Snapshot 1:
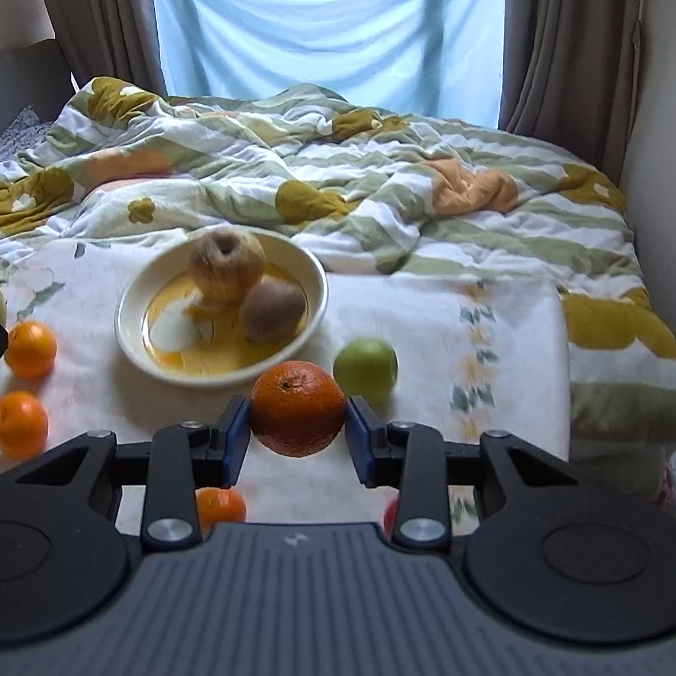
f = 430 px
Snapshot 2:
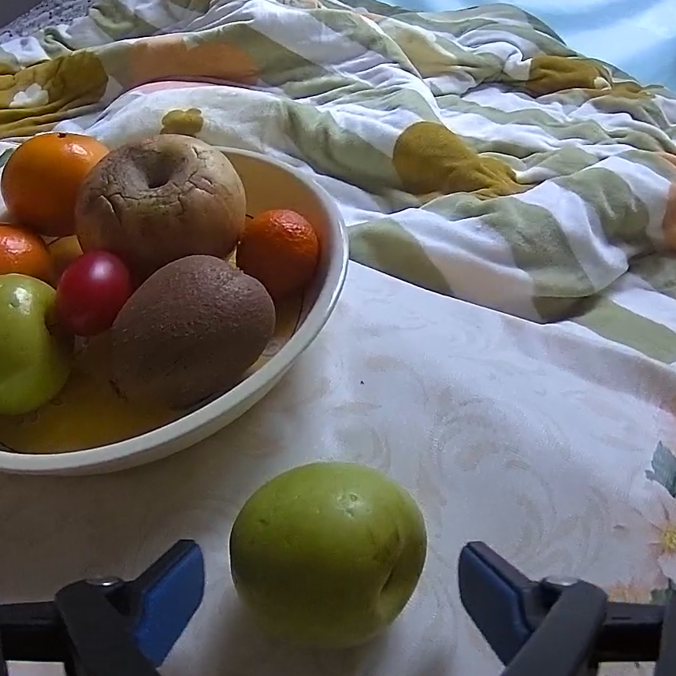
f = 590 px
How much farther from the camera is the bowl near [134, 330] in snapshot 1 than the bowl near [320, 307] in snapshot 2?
179 millimetres
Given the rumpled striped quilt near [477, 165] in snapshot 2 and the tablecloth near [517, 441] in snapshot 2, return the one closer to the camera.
the tablecloth
